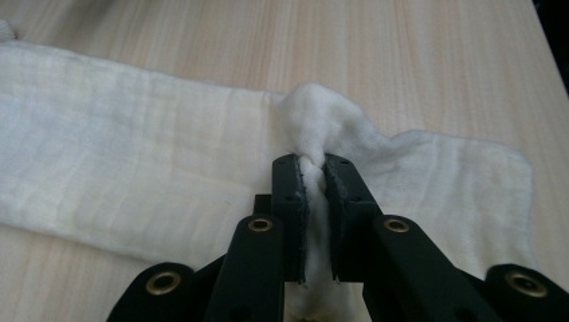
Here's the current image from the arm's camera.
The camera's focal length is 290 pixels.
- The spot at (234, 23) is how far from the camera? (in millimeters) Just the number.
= 158
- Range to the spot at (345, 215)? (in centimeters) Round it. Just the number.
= 8
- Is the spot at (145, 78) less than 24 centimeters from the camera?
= Yep
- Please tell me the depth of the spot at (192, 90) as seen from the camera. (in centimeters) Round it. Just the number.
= 12
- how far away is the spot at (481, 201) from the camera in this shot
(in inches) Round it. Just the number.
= 4
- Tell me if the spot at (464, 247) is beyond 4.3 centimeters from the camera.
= Yep
